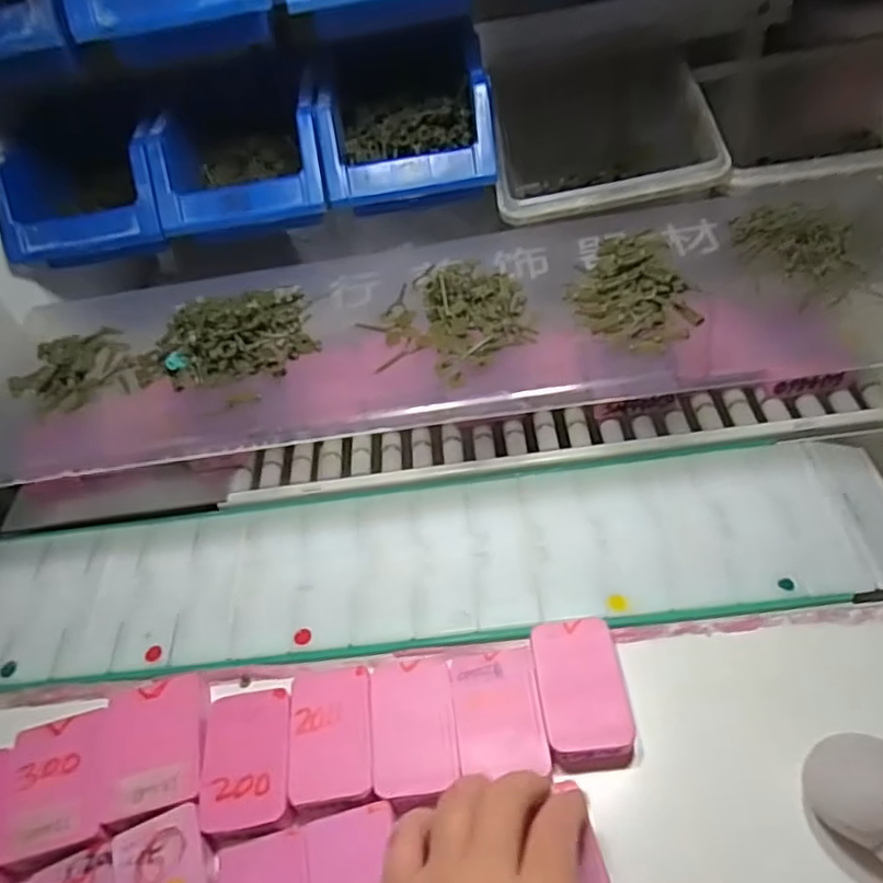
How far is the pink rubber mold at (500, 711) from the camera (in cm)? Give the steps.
Endpoints: (500, 648), (500, 776)
Physical span ~ 6.8 cm
Span in the image = 776 - 648 = 128 px
Focal length ~ 700 px
Depth = focal length * physical span / span in the image = 700 * 6.8 / 128 = 37.2 cm
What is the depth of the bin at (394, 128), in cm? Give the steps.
Endpoints: (316, 136), (491, 102)
Physical span ~ 13.4 cm
Span in the image = sqrt((491 - 316)**2 + (136 - 102)**2) = 178 px
Depth = focal length * physical span / span in the image = 700 * 13.4 / 178 = 52.7 cm
